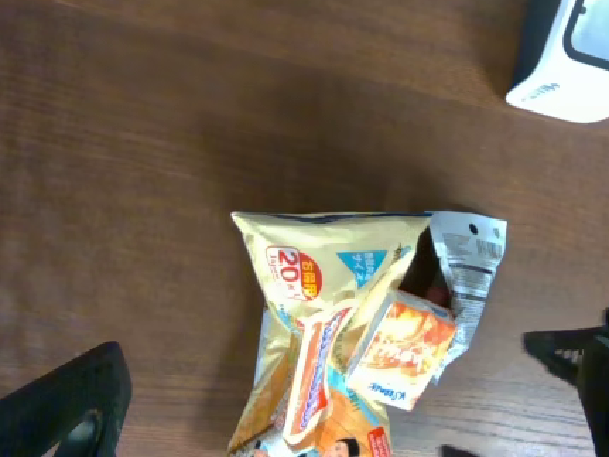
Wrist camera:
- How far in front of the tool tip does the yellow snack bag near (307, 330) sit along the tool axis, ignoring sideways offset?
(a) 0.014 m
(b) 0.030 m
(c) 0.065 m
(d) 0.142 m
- (d) 0.142 m
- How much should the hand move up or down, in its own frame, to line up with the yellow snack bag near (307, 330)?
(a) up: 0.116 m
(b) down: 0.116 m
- (b) down: 0.116 m
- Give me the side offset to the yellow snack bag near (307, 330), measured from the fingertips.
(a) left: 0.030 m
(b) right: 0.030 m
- (a) left: 0.030 m
